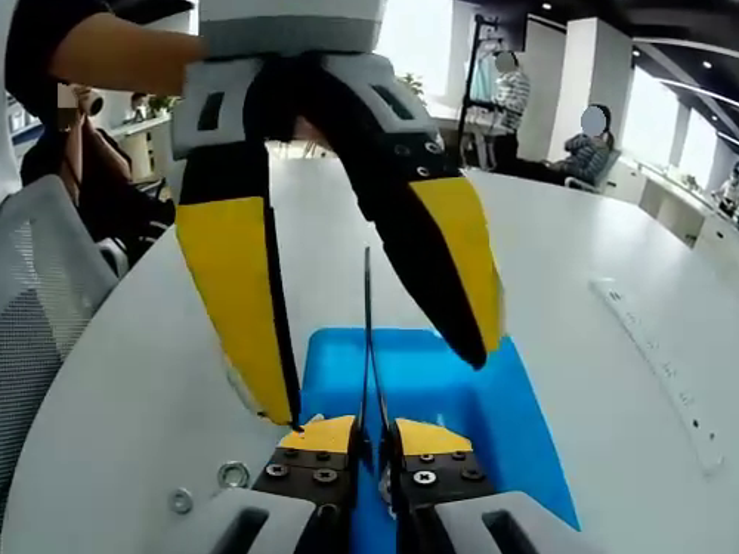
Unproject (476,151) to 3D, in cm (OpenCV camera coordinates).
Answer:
(79.0, -93.5, 209.4)

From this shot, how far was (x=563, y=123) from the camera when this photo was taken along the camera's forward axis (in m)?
3.179

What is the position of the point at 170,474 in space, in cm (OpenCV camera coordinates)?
(-12.1, 11.9, 13.2)

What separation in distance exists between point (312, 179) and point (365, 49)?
0.466 m

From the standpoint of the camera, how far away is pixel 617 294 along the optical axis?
0.313 metres

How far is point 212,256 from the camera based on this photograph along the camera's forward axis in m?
0.064

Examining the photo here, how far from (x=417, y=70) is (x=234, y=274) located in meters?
4.138

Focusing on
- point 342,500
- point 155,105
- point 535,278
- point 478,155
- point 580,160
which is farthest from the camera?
point 155,105

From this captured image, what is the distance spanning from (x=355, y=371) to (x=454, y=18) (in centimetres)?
441.8

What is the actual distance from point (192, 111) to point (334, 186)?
18.07 inches

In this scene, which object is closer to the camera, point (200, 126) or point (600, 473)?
point (200, 126)

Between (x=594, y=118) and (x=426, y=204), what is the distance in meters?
2.424

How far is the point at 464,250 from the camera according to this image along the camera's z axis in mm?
75

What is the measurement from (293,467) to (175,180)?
0.084 metres

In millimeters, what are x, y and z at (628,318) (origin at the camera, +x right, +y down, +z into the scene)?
(308, 49, 275)

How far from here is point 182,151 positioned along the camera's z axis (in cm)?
7.2

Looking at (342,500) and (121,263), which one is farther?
(121,263)

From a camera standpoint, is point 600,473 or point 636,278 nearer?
point 600,473

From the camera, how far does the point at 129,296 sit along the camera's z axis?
25.7cm

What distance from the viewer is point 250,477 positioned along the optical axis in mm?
143

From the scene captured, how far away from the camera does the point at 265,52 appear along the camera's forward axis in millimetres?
95

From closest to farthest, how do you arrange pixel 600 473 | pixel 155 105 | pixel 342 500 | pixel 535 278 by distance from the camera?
1. pixel 342 500
2. pixel 600 473
3. pixel 535 278
4. pixel 155 105

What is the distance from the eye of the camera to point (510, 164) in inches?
86.10
